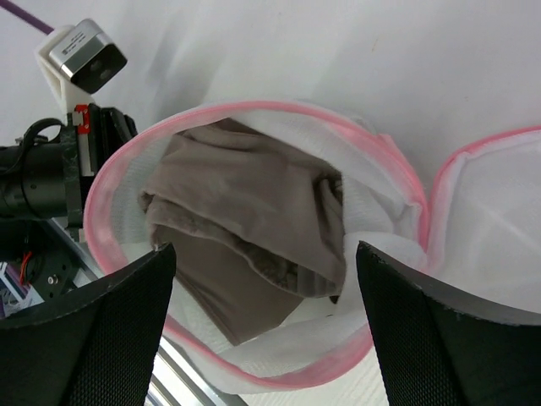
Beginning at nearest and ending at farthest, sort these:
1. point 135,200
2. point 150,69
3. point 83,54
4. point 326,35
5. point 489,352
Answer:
point 489,352 < point 135,200 < point 83,54 < point 326,35 < point 150,69

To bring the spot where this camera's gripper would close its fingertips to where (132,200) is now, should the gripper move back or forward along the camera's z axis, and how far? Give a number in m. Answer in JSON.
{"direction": "forward", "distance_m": 0.022}

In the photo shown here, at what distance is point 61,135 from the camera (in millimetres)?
220

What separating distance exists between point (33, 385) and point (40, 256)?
39.1cm

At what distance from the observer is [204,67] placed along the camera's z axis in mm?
300

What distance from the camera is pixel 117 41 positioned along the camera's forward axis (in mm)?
346

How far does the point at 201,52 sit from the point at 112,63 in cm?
8.7

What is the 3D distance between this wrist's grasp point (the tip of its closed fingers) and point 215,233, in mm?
41

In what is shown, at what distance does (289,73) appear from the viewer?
0.871ft

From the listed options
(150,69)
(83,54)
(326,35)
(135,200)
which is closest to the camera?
(135,200)

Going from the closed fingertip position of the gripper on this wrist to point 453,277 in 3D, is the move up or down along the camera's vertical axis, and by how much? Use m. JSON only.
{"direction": "down", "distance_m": 0.028}

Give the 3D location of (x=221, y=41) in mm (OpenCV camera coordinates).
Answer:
(-43, -144, 293)

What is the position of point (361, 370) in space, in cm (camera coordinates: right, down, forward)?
(6.8, 12.4, 24.3)

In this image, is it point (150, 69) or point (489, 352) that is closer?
point (489, 352)

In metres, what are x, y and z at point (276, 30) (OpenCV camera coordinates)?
(0.006, -0.142, 0.270)

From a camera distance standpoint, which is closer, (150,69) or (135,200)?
(135,200)

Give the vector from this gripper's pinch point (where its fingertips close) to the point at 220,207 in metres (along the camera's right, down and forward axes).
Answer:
(-0.024, -0.019, 0.029)

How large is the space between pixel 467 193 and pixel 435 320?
0.541ft

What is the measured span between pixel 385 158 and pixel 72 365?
0.145 meters

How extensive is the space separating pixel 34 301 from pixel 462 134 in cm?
48.6

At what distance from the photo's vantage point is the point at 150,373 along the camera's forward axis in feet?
0.387

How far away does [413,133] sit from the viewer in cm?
22.7

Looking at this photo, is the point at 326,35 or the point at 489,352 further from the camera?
the point at 326,35

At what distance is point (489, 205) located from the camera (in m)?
0.209

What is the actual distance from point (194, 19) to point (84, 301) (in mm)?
296

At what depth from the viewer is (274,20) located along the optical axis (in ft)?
0.889

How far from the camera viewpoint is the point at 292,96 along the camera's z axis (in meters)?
0.264
